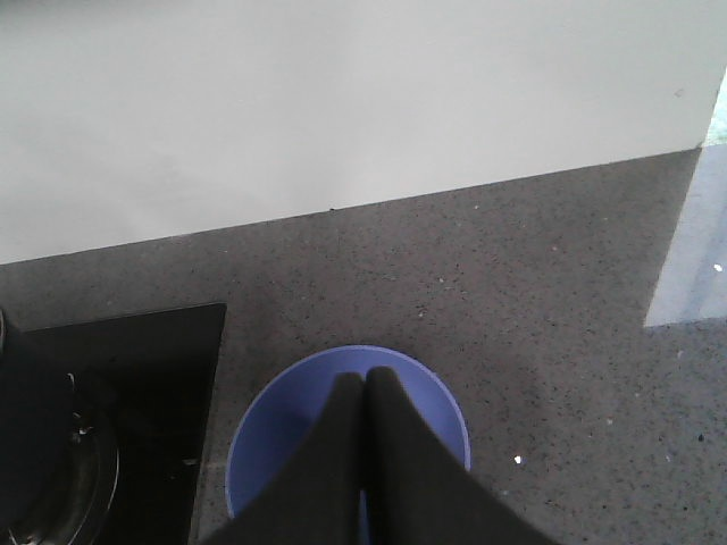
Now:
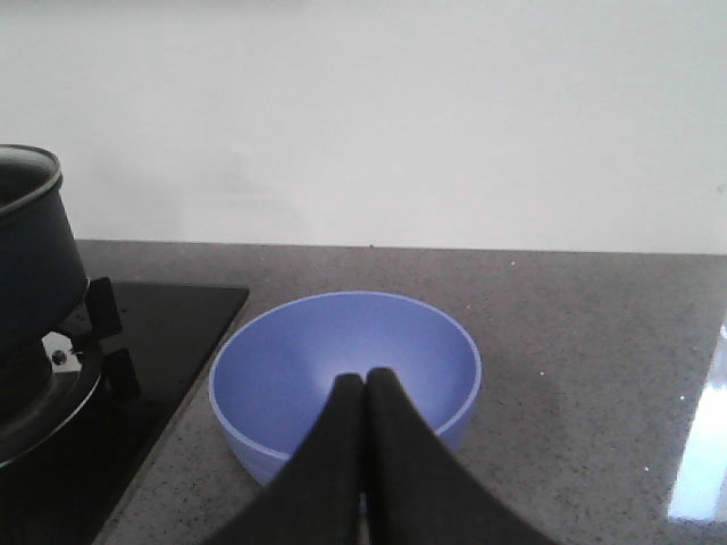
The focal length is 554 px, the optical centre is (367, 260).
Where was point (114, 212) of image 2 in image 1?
[56, 230]
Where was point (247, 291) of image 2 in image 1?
[223, 305]
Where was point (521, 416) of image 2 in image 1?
[507, 413]
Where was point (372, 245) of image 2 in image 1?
[332, 209]
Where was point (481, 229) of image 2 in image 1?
[439, 175]
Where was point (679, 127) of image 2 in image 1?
[634, 45]
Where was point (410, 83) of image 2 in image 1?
[334, 53]
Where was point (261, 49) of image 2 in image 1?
[153, 49]
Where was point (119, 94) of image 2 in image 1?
[11, 124]
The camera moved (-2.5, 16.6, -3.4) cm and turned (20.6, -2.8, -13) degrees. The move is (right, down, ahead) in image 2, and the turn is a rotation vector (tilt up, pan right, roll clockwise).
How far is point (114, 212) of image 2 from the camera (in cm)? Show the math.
In image 1: (56, 230)
Lens distortion: small
Corrected for the turn = (56, 230) rotated by (-20.6, 2.8, 13) degrees = (76, 363)
Disparity in y = 363 - 212 = 151 px
Pixels from centre = 363 - 260 = 103 px
Depth = (focal length · move down - pixels from centre · move ahead) / disparity = (554 · 16.6 - 103 · (-3.4)) / 151 = (9196.4 - (-350.2)) / 151 = 9546.6 / 151 = 63.2 cm
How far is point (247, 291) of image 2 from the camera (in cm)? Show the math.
In image 1: (223, 305)
Lens distortion: small
Corrected for the turn = (223, 305) rotated by (-20.6, 2.8, 13) degrees = (210, 482)
Disparity in y = 482 - 291 = 191 px
Pixels from centre = 482 - 260 = 222 px
Depth = (focal length · move down - pixels from centre · move ahead) / disparity = (554 · 16.6 - 222 · (-3.4)) / 191 = (9196.4 - (-754.8)) / 191 = 9951.2 / 191 = 52.1 cm
